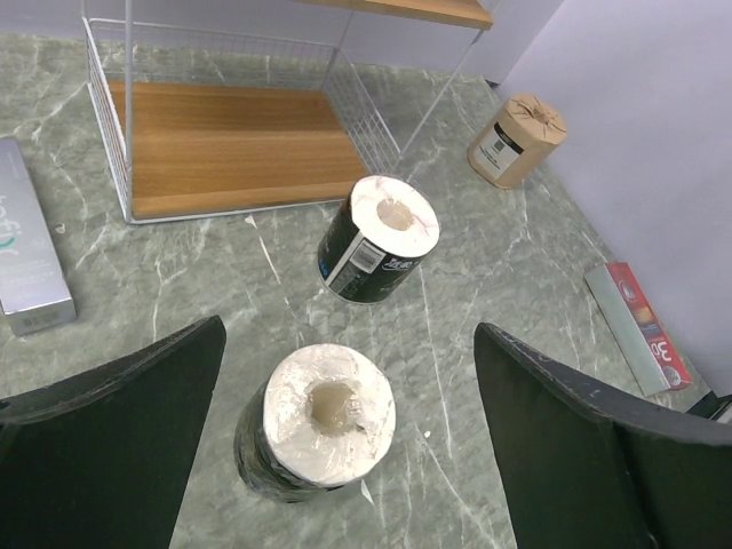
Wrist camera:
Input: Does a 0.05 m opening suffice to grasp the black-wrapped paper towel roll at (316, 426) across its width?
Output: no
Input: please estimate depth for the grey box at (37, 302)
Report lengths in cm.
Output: 33 cm
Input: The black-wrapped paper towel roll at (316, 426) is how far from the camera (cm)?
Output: 30 cm
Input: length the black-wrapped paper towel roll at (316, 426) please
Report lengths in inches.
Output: 5 in
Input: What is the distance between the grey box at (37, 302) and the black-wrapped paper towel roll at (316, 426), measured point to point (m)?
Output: 0.23 m
